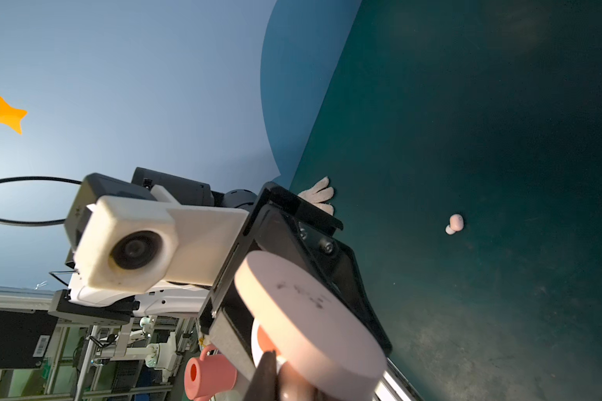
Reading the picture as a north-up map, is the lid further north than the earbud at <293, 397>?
yes
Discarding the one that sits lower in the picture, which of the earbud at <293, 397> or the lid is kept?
the lid
